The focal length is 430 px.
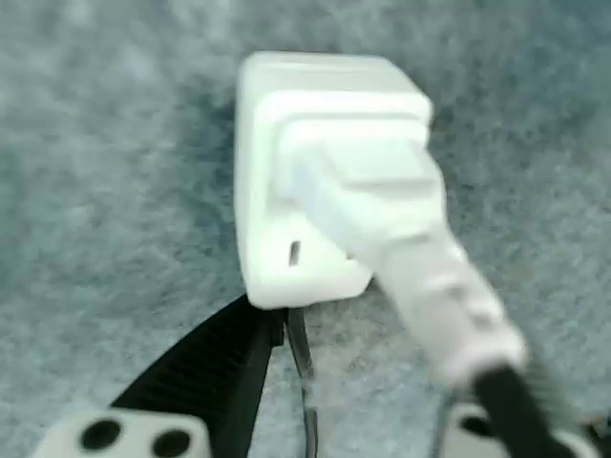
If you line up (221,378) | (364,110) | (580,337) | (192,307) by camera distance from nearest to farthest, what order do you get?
(364,110) < (221,378) < (192,307) < (580,337)

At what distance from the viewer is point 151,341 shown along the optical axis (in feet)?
0.400

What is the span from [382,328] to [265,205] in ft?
0.249

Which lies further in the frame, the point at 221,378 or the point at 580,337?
the point at 580,337

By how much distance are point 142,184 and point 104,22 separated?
3.1cm

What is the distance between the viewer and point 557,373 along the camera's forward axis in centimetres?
16.7

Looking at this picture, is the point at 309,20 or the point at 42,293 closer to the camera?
the point at 309,20

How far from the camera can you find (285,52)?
0.246 ft

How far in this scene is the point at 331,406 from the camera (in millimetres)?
162

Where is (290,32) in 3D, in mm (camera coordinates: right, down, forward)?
(-2, -33, 73)

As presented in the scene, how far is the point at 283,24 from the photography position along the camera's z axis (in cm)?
7.2

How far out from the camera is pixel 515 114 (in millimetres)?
89

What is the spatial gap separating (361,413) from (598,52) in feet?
0.460

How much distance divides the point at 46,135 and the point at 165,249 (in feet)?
0.112

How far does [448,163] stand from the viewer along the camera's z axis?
3.76 inches

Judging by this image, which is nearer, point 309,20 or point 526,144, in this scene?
point 309,20

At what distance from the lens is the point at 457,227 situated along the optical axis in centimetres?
10.9

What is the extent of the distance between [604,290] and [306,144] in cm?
12.1

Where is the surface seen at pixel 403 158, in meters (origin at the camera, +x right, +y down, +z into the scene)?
(0.015, -0.011, 0.066)

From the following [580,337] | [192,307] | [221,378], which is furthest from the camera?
[580,337]

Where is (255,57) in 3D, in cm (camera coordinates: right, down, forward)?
(-0.8, -2.9, 7.2)

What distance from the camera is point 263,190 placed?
0.233 feet

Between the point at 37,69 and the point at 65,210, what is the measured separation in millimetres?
30
